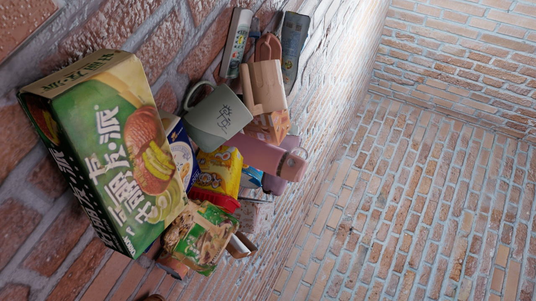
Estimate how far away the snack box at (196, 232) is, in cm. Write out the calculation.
Endpoints: (215, 205), (182, 263)
Actual span ≈ 12.9 cm
Span in the image = √((215 - 182)² + (263 - 205)²) = 67 px
Focal length ≈ 380 px
Depth = focal length · actual span / span in the image = 380 · 12.9 / 67 = 73.2 cm
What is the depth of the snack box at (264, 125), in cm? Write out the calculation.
Endpoints: (243, 128), (290, 128)
Actual span ≈ 11.2 cm
Span in the image = 290 - 243 = 47 px
Depth = focal length · actual span / span in the image = 380 · 11.2 / 47 = 90.6 cm
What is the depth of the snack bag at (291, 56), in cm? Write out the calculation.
Endpoints: (303, 15), (287, 96)
Actual span ≈ 20.0 cm
Span in the image = √((303 - 287)² + (96 - 15)²) = 83 px
Depth = focal length · actual span / span in the image = 380 · 20.0 / 83 = 91.6 cm
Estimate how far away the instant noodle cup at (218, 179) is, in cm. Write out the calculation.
Endpoints: (224, 145), (225, 211)
Actual span ≈ 13.7 cm
Span in the image = √((225 - 224)² + (211 - 145)²) = 66 px
Depth = focal length · actual span / span in the image = 380 · 13.7 / 66 = 78.9 cm
